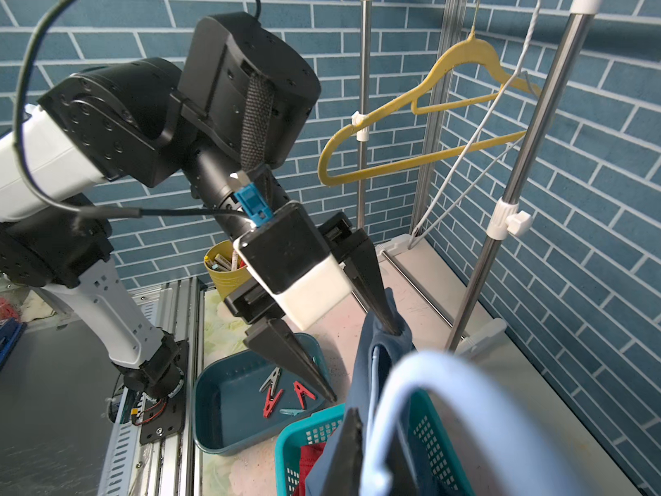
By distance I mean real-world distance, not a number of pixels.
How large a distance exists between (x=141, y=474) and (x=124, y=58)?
679 mm

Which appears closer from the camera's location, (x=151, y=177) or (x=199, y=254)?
(x=151, y=177)

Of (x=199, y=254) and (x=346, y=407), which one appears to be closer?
(x=346, y=407)

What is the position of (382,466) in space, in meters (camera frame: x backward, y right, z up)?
(-0.064, 0.013, -0.049)

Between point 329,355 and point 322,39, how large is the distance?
0.644 meters

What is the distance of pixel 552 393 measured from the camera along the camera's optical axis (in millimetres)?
549

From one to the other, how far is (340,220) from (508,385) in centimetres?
61.6

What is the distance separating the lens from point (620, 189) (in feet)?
1.280

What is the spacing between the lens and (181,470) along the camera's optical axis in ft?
1.683

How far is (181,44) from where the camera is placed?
1.794 ft

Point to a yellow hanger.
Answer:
(387, 168)

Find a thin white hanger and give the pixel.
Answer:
(486,118)

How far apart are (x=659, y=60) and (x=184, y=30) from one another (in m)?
0.726

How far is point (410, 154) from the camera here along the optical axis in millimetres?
818

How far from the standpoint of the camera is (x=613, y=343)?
1.428ft

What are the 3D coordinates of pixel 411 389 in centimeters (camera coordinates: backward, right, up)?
(-5.8, 1.8, -2.9)

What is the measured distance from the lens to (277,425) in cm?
50.0

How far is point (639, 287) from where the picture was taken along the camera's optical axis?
0.386 metres

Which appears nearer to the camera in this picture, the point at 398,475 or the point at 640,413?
the point at 398,475
